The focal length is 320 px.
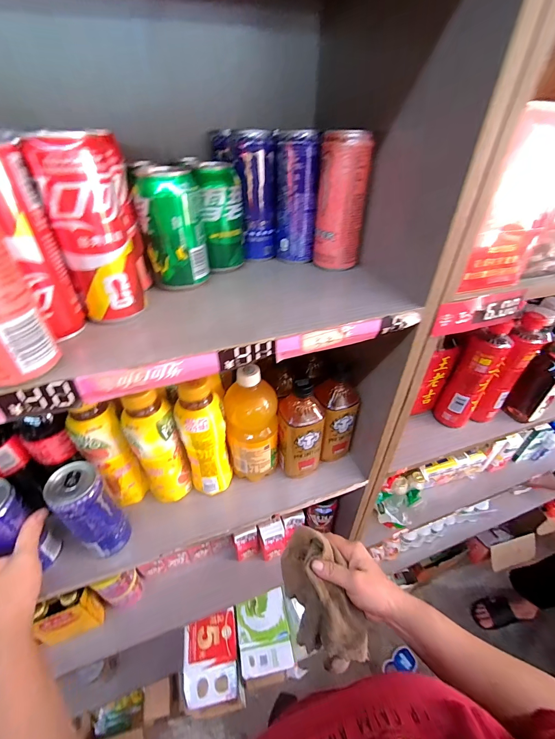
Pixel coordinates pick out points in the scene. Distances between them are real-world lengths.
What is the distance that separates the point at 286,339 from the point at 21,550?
379 mm

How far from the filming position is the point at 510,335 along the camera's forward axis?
0.520 m

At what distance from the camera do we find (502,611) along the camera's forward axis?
116.6cm

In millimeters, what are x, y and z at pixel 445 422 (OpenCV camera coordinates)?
(331, 105, 620)

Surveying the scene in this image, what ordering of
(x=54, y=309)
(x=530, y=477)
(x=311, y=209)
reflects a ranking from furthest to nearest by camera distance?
(x=530, y=477) > (x=311, y=209) > (x=54, y=309)

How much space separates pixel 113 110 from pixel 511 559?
5.968 feet

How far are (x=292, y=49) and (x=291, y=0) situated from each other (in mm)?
42

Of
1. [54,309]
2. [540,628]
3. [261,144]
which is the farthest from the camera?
[540,628]

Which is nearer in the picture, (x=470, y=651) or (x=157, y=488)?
(x=470, y=651)

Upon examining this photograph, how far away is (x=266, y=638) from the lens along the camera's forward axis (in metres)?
0.697

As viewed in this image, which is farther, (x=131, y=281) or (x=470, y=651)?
(x=470, y=651)

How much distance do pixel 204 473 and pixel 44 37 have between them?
55.2cm

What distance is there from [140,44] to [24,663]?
675mm

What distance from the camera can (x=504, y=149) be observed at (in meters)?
0.254

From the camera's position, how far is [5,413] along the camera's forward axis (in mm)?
241

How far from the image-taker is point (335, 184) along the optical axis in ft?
1.162

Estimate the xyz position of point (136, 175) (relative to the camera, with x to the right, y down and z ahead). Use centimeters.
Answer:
(-13.4, -18.5, 30.0)

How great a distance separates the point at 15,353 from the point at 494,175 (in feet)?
1.305

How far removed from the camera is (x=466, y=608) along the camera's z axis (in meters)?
1.201

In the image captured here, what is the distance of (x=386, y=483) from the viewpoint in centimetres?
70.4

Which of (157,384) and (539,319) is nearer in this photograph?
(157,384)

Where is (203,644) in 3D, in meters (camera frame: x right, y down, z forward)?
(-0.163, 0.602, 0.688)

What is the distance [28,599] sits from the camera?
0.330 m
